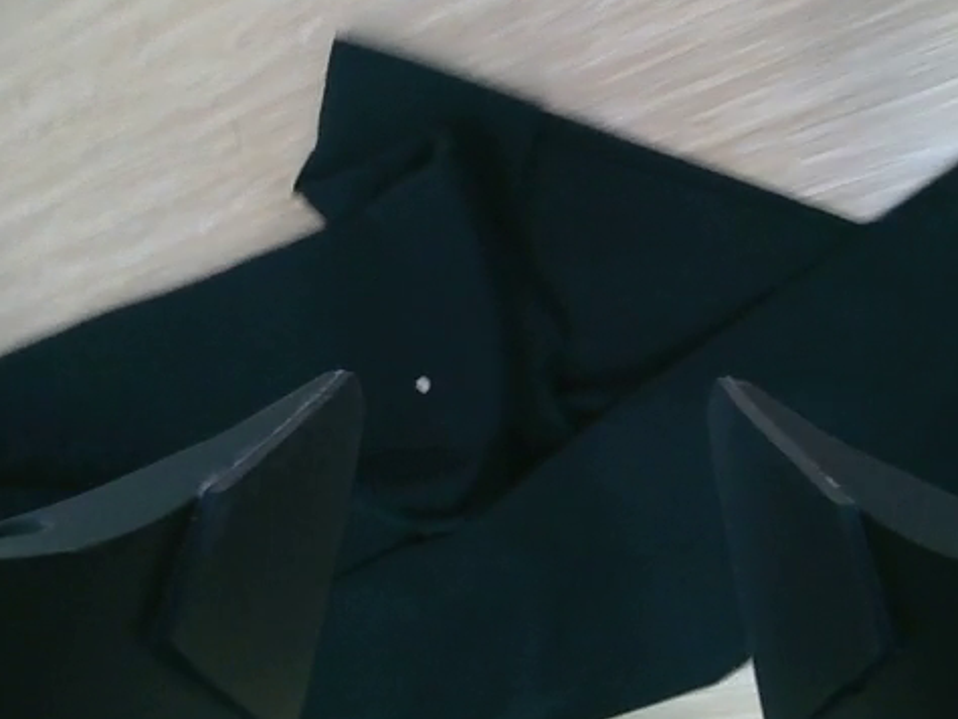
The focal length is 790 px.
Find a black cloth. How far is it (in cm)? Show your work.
Pixel: (570, 277)
Edges: (298, 183), (715, 680)
Span in pixels = √((715 − 298)² + (680 − 183)²) = 649 px
Actual span ≈ 28.9 cm
Depth = focal length × actual span ÷ span in pixels = 790 × 28.9 ÷ 649 = 35.2 cm
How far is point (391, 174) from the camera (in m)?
0.349
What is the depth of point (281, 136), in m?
0.365
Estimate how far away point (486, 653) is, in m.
0.372
